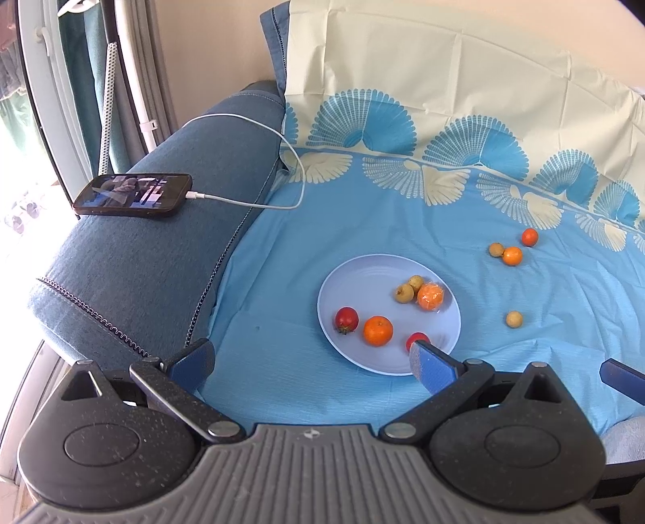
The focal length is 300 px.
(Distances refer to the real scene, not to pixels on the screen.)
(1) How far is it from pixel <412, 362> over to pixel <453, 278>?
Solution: 34.4 cm
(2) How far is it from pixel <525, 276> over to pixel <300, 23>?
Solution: 69.7 cm
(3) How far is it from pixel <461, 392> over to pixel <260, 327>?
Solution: 32.8 cm
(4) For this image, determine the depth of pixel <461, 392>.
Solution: 7.1 cm
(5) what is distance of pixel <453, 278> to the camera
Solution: 43.6 cm
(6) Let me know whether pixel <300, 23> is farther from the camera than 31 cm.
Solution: yes
